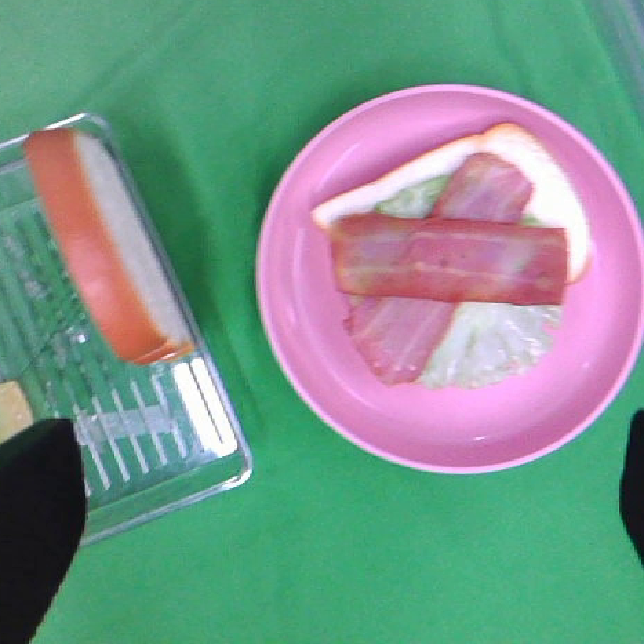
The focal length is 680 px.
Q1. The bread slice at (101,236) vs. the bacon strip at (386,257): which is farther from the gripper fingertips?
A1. bacon strip

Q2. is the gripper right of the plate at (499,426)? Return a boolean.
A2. false

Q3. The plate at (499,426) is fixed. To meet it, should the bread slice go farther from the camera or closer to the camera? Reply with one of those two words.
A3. farther

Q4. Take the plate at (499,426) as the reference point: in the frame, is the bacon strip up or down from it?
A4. up

